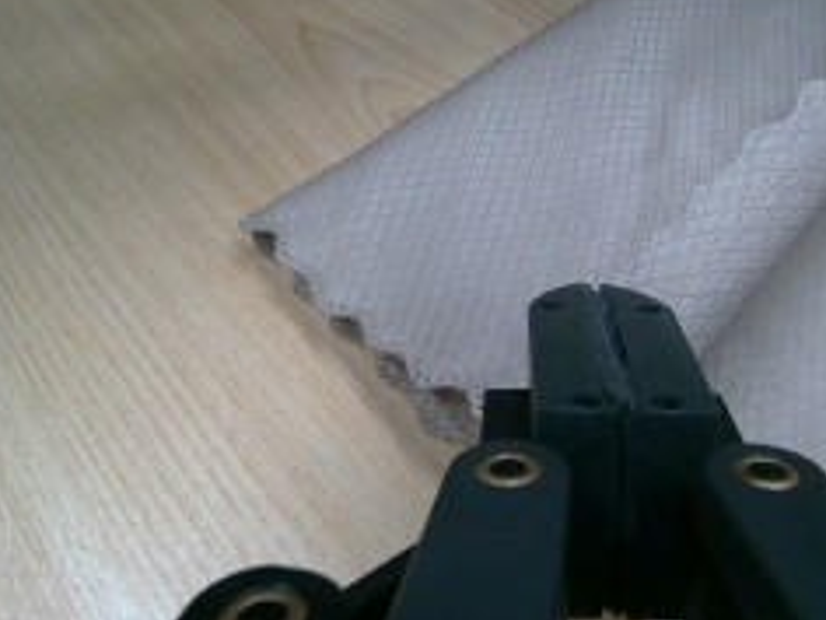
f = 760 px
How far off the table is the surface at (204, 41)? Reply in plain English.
Its height is 0.0 cm.
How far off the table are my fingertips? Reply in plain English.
I'd estimate 2.6 cm.
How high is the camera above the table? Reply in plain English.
It's 12.3 cm up.
